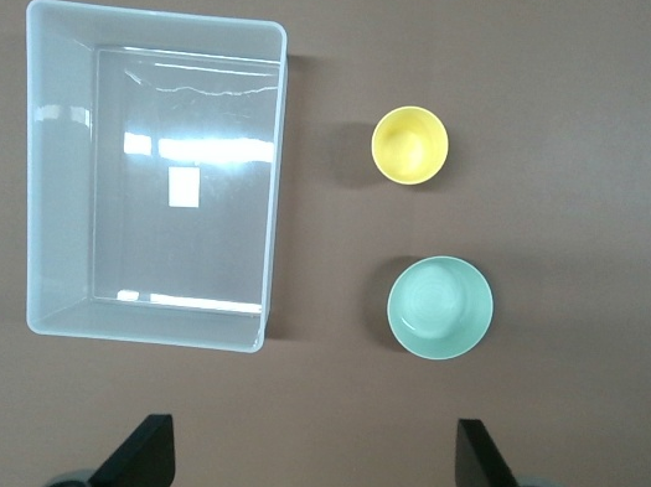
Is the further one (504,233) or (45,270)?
(504,233)

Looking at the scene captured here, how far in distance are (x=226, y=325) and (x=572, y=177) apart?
0.439m

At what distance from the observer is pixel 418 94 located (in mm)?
555

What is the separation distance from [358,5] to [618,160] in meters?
0.351

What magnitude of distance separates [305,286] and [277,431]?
190 mm

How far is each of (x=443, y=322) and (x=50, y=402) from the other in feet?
1.633

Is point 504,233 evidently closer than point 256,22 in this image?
No

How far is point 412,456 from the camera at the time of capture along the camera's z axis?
1.956 ft

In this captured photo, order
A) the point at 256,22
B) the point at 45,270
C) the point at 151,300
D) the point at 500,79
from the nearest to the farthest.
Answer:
the point at 256,22 < the point at 45,270 < the point at 500,79 < the point at 151,300

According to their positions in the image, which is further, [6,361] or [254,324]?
[6,361]

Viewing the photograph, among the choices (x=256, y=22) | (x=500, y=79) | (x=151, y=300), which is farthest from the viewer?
(x=151, y=300)

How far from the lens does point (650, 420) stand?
1.914ft

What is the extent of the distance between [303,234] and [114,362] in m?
0.282

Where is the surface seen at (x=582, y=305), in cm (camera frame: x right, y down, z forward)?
(31.5, 7.6, 57.2)

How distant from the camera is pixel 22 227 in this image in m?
0.581

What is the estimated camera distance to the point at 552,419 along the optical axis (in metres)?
0.587

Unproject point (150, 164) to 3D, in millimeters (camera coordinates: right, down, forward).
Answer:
(-203, -92, 570)

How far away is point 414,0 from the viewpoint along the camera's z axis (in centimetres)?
54.4

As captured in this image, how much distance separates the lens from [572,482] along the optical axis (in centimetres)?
59.4

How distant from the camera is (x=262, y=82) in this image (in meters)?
0.558

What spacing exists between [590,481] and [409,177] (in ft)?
1.509

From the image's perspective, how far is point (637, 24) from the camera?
0.539 meters

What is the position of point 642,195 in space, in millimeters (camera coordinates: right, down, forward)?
(379, -58, 557)
